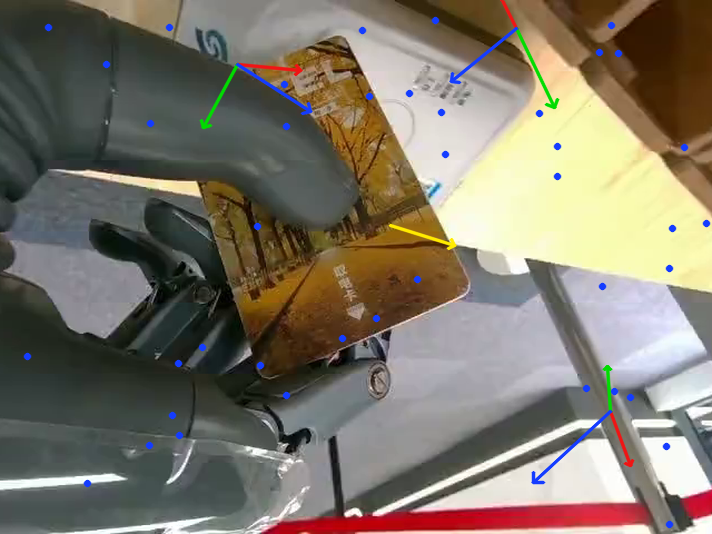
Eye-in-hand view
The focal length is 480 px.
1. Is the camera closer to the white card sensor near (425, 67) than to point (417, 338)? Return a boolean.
True
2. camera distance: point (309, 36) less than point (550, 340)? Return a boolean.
True
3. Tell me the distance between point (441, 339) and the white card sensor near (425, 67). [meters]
~2.05 meters
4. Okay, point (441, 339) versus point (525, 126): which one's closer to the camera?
Point (525, 126) is the nearer one.
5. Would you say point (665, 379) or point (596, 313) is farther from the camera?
It would be point (665, 379).
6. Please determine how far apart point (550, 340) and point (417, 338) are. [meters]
roughly 0.70 meters
